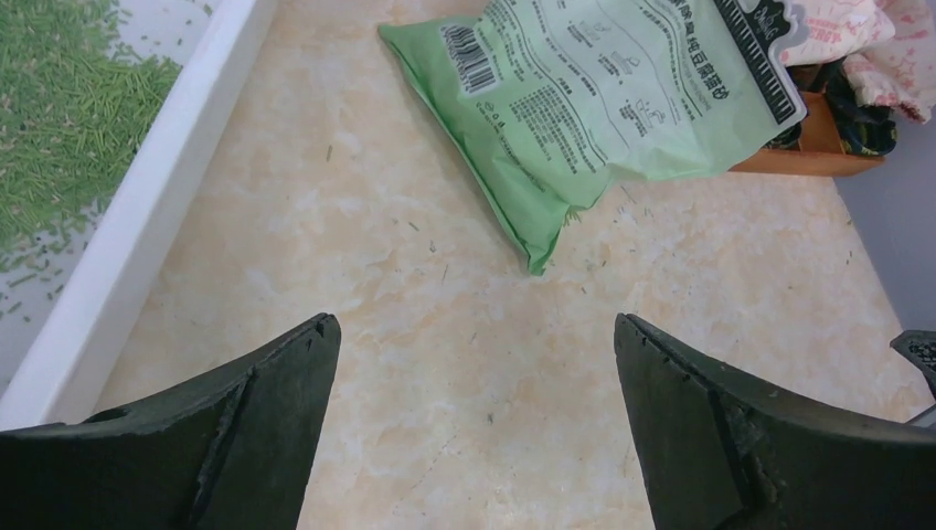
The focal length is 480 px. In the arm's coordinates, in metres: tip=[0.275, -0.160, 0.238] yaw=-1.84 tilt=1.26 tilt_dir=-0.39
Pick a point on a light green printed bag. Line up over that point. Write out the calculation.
Light green printed bag: at (586, 93)
Where the gripper would land: (369, 396)
Error right in the picture ≈ 0.132 m
Error up in the picture ≈ 0.221 m
Picture right, in the arm's axes = (cos(yaw), sin(yaw)) = (cos(-1.84), sin(-1.84)) = (-0.266, -0.964)
Picture up, in the arm's axes = (-sin(yaw), cos(yaw)) = (0.964, -0.266)
Move = error right · picture right + error up · picture up = 0.132 · (-0.266, -0.964) + 0.221 · (0.964, -0.266) = (0.178, -0.186) m
New position = tip + move = (0.275, -0.160) + (0.178, -0.186) = (0.453, -0.346) m
Distance to move = √(0.178² + (-0.186)²) = 0.257 m
Lined up to begin with (within 0.02 m)? 0.257 ≥ 0.02, so no
